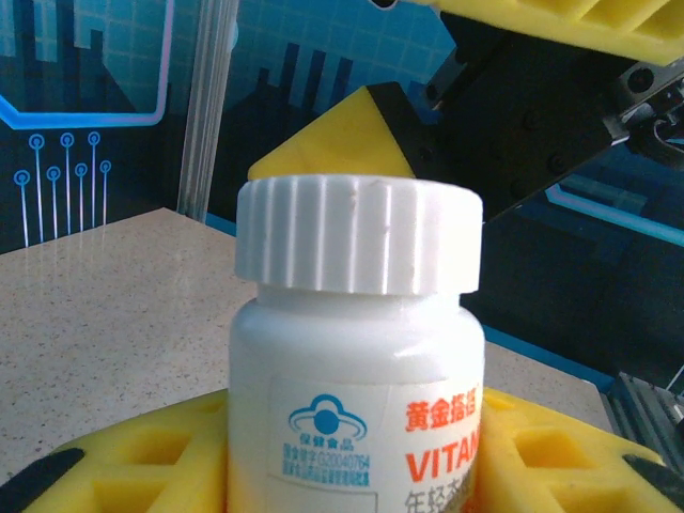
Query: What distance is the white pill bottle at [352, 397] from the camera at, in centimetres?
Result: ~5.3cm
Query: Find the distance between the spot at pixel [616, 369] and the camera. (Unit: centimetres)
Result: ~58.9cm
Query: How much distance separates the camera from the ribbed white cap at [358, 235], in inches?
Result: ~2.1in
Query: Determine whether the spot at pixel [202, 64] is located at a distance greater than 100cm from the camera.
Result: no
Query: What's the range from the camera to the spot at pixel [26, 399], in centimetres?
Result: ~31.3cm
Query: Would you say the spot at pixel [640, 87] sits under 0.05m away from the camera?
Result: no
